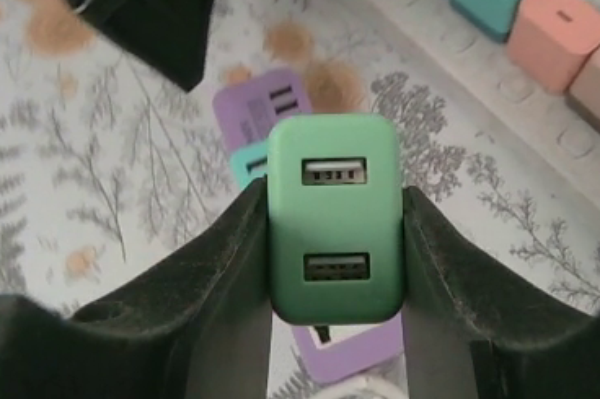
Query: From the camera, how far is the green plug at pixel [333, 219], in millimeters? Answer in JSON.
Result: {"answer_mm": 120}
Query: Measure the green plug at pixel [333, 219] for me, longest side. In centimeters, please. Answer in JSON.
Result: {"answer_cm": 3.9}
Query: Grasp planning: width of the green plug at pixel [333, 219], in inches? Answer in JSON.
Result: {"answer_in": 1.0}
